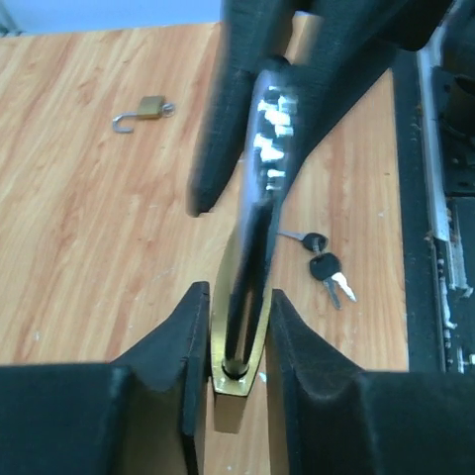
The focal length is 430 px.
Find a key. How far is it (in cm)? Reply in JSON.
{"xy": [314, 239], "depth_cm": 42.4}
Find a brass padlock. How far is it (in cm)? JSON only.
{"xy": [153, 109], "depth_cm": 56.9}
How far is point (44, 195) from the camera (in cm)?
52.6
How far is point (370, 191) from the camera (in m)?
0.455
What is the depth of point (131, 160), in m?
0.534
